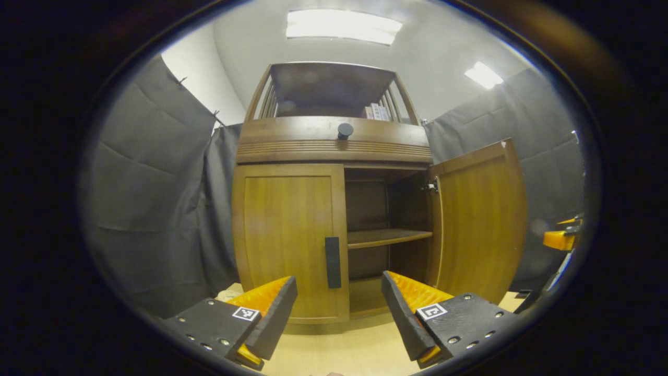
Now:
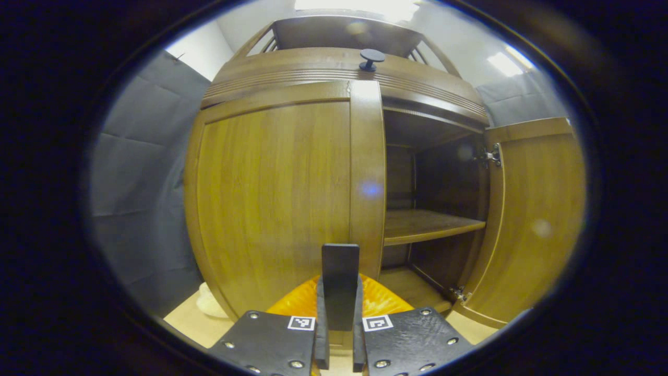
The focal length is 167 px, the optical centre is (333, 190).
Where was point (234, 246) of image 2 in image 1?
[288, 231]
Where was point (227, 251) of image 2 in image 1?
[284, 234]
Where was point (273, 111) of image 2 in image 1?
[301, 179]
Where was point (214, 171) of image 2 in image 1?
[279, 201]
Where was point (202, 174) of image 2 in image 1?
[272, 202]
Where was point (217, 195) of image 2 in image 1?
[281, 211]
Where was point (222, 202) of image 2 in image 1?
[283, 213]
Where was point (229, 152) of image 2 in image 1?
[285, 194]
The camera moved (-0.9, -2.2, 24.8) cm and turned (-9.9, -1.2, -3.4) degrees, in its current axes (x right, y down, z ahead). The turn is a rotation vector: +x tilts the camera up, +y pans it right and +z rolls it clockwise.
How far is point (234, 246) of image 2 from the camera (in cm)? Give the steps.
Match in image 1: (288, 231)
Lens distortion: too large to triangulate
Depth ≈ 12.5 cm
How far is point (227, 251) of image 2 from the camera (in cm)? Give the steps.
Match in image 1: (284, 234)
Lens distortion: too large to triangulate
Depth ≈ 12.5 cm
